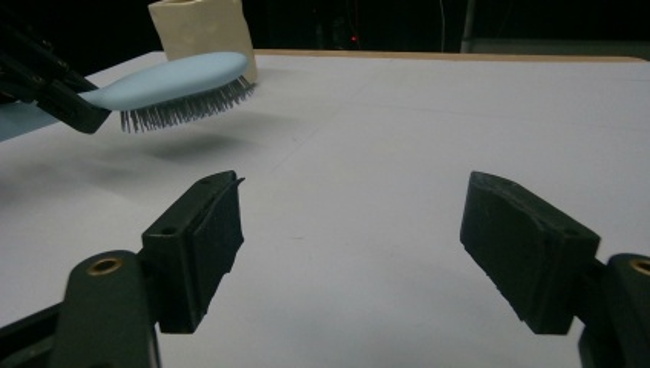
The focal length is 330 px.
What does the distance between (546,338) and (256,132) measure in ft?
0.860

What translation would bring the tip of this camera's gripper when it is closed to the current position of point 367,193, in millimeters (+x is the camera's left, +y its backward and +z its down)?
(-20, -107, -2)

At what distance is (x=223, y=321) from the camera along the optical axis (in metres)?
0.156

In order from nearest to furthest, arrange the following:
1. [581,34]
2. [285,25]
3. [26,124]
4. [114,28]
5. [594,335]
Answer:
1. [594,335]
2. [26,124]
3. [114,28]
4. [581,34]
5. [285,25]

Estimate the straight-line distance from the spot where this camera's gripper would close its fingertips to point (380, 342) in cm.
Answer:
6.5

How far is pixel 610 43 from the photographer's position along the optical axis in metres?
1.250

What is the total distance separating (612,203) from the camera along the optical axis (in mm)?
184

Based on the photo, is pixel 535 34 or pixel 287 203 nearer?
pixel 287 203

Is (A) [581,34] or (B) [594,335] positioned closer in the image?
(B) [594,335]

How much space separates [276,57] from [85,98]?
1.066ft

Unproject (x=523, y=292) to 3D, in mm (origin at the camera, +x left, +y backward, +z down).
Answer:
(-48, -79, 26)

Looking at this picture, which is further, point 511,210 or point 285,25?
point 285,25

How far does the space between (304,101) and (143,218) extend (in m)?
0.204

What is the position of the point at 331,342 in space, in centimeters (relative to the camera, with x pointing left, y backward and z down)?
(-0.4, -14.0, 6.7)

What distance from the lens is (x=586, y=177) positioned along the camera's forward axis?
205mm

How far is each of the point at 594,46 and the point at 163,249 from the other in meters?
1.719

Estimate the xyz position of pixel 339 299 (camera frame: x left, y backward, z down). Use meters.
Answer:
(-0.008, -0.157, 0.054)

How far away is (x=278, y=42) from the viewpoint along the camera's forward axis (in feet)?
5.581

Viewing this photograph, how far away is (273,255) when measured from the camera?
0.606ft

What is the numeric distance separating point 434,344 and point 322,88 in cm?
31.1

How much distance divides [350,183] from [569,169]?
0.465ft

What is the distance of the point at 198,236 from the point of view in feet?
0.238

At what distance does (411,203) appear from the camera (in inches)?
8.11

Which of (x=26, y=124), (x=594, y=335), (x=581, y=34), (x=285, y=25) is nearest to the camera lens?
(x=594, y=335)

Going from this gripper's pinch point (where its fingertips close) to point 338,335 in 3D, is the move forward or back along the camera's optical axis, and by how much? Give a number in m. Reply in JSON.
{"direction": "forward", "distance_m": 0.031}

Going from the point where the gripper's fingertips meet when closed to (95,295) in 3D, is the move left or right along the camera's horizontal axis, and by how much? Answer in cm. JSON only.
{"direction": "left", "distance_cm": 4.9}

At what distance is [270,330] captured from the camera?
0.149m
